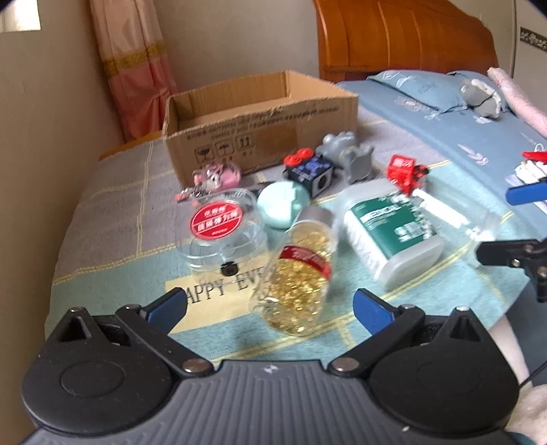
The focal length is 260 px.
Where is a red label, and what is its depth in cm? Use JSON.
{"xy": [217, 218], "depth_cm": 20.8}
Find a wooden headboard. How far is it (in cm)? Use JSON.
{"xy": [365, 37], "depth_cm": 90.5}
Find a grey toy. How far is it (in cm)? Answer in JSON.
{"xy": [342, 149], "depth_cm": 28.5}
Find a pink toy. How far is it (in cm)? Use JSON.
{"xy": [215, 176], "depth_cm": 27.5}
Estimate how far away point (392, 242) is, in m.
0.17
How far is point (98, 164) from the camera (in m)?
0.41
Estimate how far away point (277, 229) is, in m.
0.25
